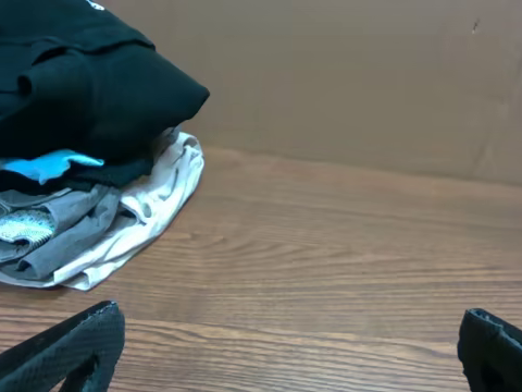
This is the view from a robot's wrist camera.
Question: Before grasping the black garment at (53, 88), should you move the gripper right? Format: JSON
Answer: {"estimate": false}

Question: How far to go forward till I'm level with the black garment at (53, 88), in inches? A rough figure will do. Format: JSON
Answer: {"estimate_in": 8}

